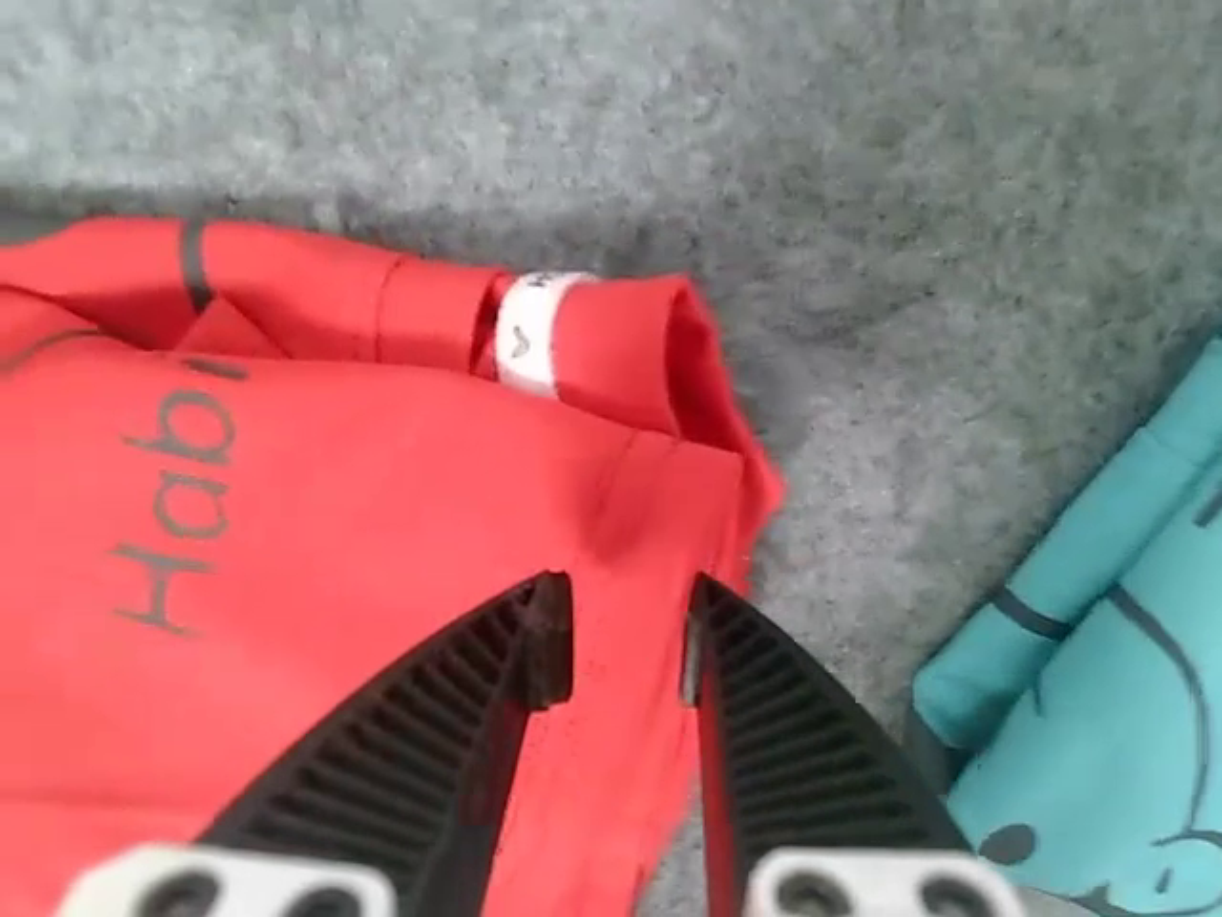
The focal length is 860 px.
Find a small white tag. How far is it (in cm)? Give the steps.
Pixel: (526, 329)
Opposite edges: (515, 386), (555, 272)
Apparent size = sqrt((555 - 515)^2 + (386 - 272)^2) = 121 px
Physical size: about 2.1 cm
Depth = focal length * physical size / apparent size = 860 * 2.1 / 121 = 14.9 cm
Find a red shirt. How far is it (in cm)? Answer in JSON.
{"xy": [325, 533], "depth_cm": 15.6}
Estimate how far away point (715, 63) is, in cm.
14.9
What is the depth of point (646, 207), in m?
0.157
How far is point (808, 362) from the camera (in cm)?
16.4
